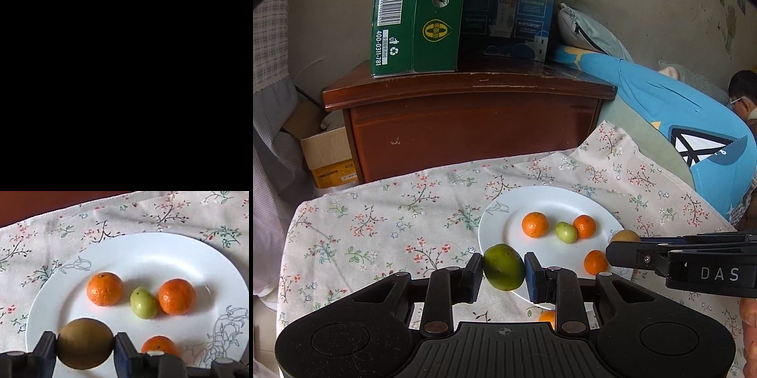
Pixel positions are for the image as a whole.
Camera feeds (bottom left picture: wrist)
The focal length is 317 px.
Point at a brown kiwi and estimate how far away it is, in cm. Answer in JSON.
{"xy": [86, 349], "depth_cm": 13.6}
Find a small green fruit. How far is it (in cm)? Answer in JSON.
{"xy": [143, 303], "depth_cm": 26.7}
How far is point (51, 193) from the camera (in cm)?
41.7
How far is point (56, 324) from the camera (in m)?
0.295
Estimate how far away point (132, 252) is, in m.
0.335
